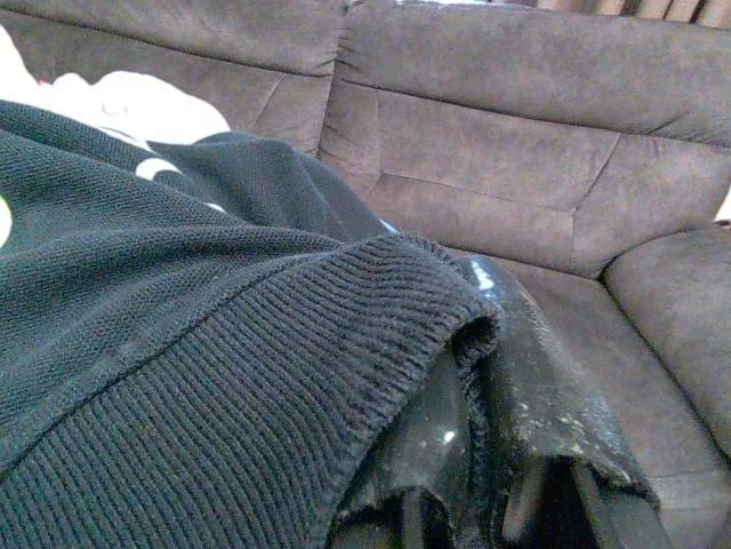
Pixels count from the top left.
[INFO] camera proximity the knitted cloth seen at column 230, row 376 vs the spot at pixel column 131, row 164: The knitted cloth seen at column 230, row 376
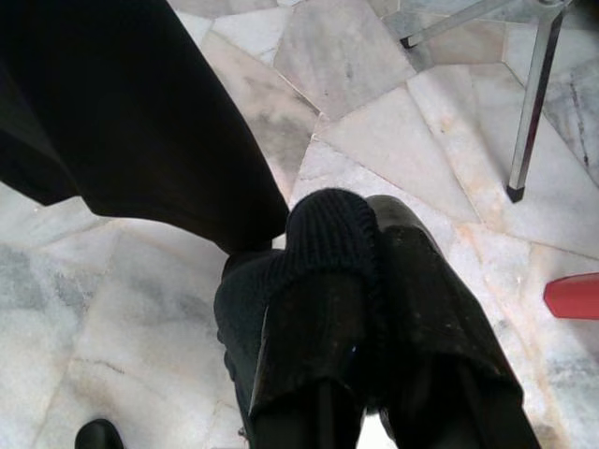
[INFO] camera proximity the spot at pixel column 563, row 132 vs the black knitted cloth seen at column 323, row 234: The black knitted cloth seen at column 323, row 234
